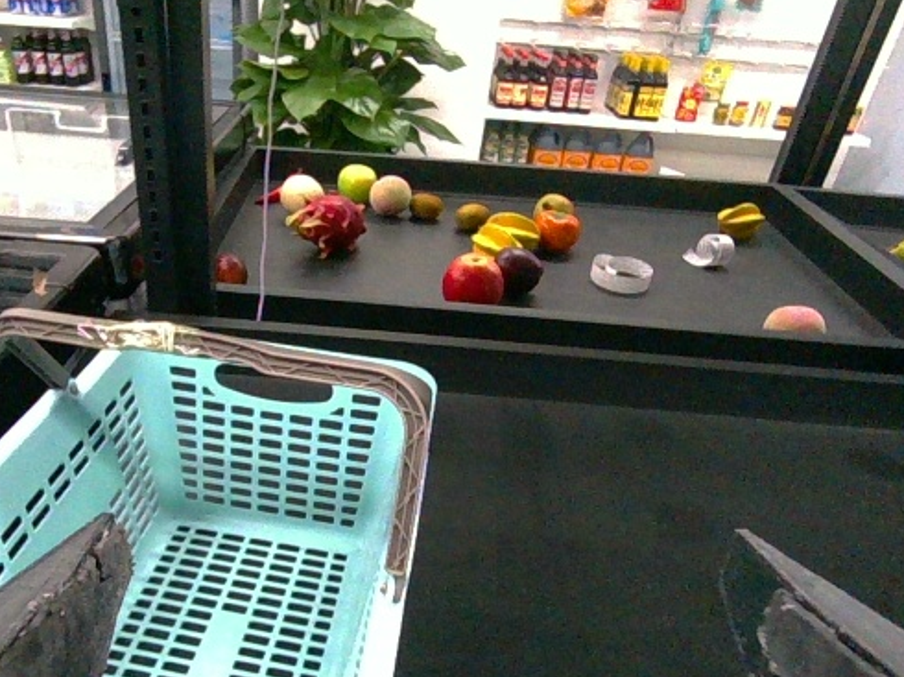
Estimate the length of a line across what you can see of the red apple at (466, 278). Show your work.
True size ≈ 9.3 cm
Opposite edges: (443, 278), (502, 278)
Apparent size = 502 - 443 = 59 px
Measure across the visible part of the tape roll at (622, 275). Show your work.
True size ≈ 10.4 cm
Opposite edges: (591, 272), (651, 277)
Apparent size = √((651 - 591)² + (277 - 272)²) = 60 px
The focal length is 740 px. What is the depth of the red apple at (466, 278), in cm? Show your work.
Distance from the camera = focal length · true size / apparent size = 740 · 9.3 / 59 = 116.6 cm
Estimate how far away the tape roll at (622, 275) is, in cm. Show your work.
Distance from the camera = focal length · true size / apparent size = 740 · 10.4 / 60 = 128.3 cm
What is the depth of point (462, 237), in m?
1.46
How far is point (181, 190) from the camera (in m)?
0.90
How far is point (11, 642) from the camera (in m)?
0.07
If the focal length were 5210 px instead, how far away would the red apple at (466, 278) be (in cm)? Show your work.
Distance from the camera = focal length · true size / apparent size = 5210 · 9.3 / 59 = 821.2 cm
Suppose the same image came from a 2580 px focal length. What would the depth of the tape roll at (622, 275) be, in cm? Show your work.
Distance from the camera = focal length · true size / apparent size = 2580 · 10.4 / 60 = 447.2 cm
